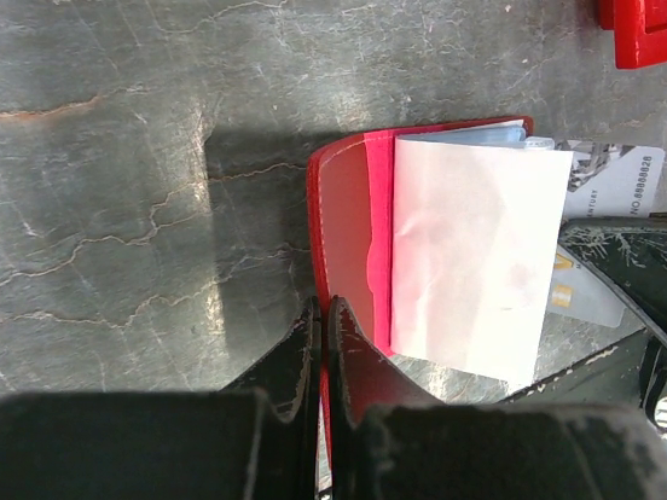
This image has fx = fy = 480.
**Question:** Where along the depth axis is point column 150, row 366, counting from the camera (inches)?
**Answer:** 6.4in

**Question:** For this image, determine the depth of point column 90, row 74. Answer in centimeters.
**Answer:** 12.7cm

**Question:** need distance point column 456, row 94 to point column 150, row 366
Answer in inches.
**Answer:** 6.3in

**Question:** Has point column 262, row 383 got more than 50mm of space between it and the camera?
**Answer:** yes

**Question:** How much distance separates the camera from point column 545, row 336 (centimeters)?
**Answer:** 30.2cm

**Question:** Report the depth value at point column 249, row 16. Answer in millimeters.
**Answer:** 145mm

